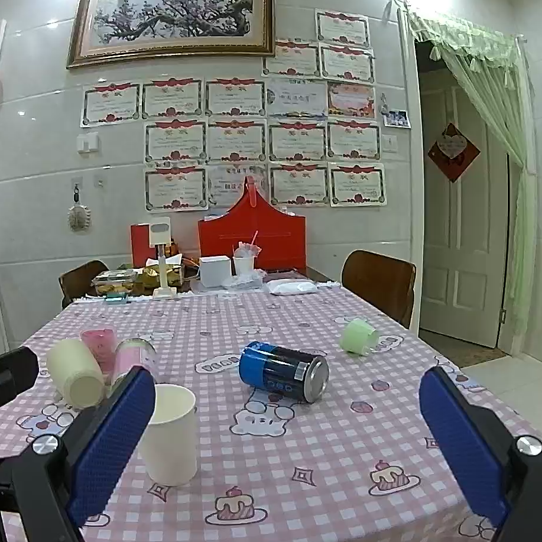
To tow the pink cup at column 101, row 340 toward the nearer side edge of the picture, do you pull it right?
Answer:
no
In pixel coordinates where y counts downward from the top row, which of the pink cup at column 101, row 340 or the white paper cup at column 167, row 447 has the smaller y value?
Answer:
the pink cup
